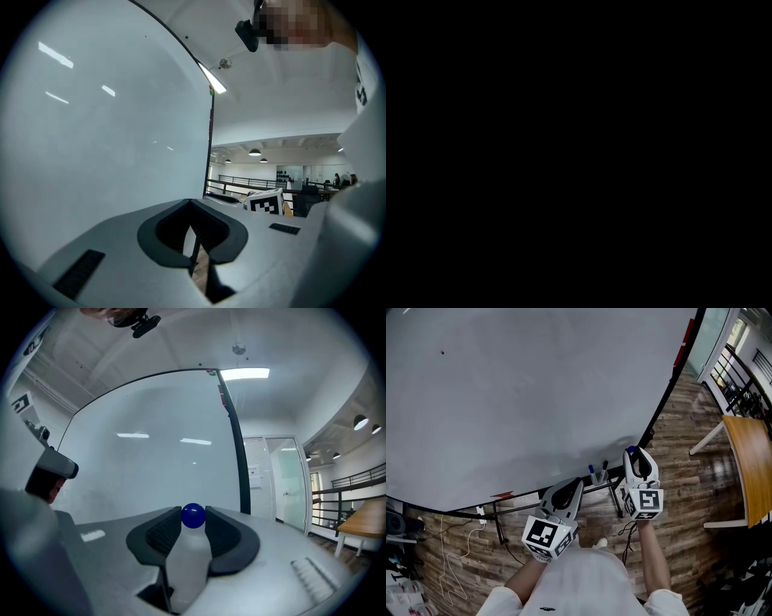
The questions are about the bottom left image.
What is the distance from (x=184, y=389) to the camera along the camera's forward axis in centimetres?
26.1

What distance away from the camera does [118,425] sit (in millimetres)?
231

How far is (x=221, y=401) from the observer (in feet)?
0.755

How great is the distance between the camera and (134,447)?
19.9 cm

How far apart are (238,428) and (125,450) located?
27.8 centimetres

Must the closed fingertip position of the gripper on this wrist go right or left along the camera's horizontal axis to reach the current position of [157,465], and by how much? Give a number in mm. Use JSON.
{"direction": "left", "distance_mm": 66}

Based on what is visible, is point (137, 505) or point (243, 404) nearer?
point (137, 505)

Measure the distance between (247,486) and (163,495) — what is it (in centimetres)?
16.0

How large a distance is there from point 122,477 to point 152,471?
0.262ft

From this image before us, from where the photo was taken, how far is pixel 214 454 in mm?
182

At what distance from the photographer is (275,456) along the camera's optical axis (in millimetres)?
1819

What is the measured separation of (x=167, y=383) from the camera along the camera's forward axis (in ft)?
0.932

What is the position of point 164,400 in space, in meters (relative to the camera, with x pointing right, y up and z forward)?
(-0.090, 0.189, 0.247)

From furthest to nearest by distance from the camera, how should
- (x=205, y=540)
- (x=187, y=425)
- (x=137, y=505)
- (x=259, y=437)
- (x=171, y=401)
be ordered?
(x=259, y=437), (x=171, y=401), (x=187, y=425), (x=137, y=505), (x=205, y=540)

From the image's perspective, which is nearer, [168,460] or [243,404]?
[168,460]

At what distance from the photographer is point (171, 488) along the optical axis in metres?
0.167

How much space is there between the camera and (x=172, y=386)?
0.273 meters

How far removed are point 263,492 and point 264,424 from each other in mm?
1710

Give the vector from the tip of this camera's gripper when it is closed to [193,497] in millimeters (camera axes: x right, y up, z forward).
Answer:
(7, -13, 52)

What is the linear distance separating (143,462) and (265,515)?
2182 millimetres

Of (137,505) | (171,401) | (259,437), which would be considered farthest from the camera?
(259,437)

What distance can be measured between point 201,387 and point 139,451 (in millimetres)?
277

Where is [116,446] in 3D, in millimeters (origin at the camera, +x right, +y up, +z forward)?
(-208, 39, 204)

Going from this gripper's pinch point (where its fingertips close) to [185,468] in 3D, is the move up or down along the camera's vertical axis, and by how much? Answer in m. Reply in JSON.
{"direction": "up", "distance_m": 0.038}

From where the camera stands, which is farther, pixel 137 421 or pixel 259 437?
pixel 259 437

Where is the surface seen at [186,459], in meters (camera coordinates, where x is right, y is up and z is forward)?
(-0.013, 0.002, 0.182)

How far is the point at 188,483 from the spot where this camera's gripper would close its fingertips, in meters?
0.062
